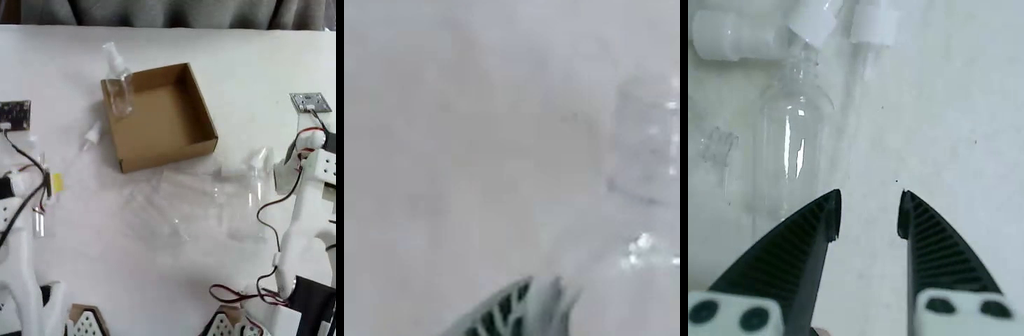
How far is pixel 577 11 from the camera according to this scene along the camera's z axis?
19.5 cm

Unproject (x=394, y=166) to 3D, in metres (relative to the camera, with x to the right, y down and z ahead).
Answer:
(-0.030, 0.000, 0.205)

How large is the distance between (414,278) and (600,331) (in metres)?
0.096

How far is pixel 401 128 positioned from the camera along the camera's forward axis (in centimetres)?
20.5

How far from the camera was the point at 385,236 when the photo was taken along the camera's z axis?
0.206m

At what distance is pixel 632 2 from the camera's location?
0.191 m

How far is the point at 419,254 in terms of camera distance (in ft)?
0.667

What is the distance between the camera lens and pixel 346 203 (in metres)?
0.208

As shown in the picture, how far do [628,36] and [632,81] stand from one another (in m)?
0.011

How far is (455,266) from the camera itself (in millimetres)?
201

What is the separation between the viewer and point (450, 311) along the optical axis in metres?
0.201

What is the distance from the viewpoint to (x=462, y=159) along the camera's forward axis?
0.201 meters

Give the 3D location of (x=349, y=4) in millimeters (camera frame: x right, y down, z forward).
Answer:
(-41, -42, 209)

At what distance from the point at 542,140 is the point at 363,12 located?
5.7cm

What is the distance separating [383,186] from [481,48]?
0.043m

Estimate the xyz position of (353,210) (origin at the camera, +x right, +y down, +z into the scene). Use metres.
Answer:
(-0.040, 0.011, 0.208)
